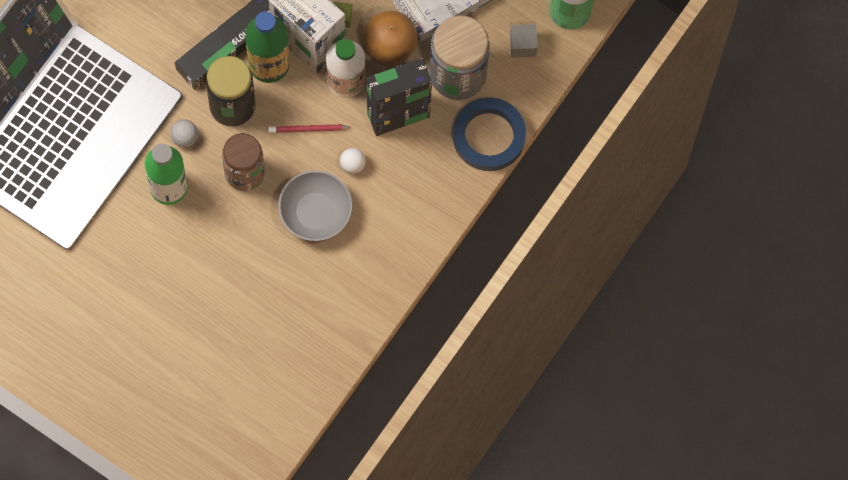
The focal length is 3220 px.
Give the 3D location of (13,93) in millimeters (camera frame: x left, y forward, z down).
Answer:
(631, 4942, -225)

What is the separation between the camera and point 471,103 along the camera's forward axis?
4.966m

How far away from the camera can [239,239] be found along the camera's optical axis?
4.924 metres

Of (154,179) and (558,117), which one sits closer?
(154,179)

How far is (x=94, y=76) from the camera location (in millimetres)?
4980

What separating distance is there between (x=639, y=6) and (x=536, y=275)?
1230 millimetres

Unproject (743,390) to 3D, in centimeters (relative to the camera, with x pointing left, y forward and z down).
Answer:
(-55.7, 560.2, 26.2)

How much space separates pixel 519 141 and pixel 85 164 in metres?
0.668

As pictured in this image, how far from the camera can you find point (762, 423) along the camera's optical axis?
219.92 inches

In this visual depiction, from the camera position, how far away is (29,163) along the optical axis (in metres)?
4.938

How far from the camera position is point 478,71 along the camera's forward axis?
4887 millimetres

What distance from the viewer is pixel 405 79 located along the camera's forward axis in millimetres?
4820

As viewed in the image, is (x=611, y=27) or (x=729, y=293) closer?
(x=611, y=27)

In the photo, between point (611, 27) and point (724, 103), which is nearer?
point (611, 27)

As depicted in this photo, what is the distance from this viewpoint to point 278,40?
15.934 ft

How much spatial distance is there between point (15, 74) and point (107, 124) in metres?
0.161

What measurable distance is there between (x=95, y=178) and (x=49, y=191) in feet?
0.239

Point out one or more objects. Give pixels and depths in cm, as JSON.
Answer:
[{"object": "jar", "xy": [243, 162], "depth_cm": 484.2}, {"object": "cube", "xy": [523, 40], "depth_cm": 498.1}]
